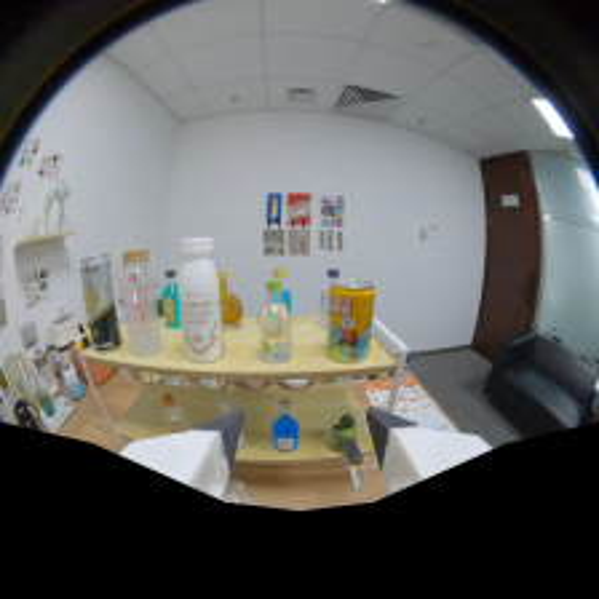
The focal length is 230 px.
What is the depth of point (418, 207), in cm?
198.5
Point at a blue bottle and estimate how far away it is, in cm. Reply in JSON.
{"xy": [284, 429], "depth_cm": 30.4}
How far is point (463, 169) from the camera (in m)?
1.892
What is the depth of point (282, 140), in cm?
175.3
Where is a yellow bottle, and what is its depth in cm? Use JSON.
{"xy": [231, 306], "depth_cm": 36.8}
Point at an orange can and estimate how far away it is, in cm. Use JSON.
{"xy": [351, 300], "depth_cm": 25.2}
